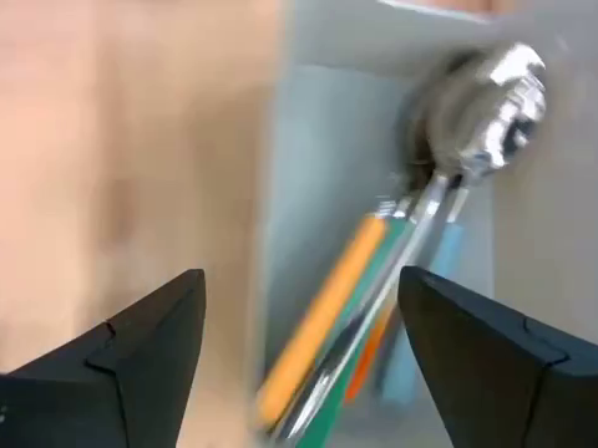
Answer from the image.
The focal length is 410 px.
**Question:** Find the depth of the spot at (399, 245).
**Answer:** 7.1 inches

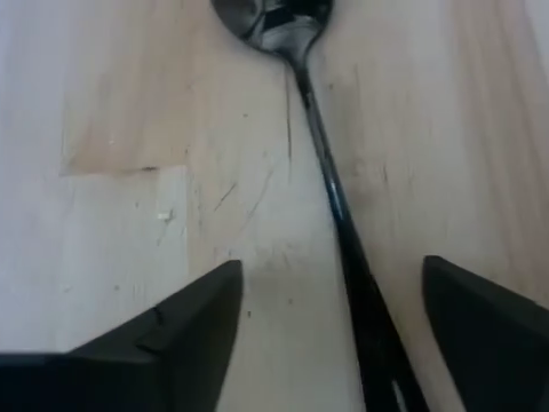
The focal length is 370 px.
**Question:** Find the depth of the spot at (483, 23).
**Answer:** 3.7 inches

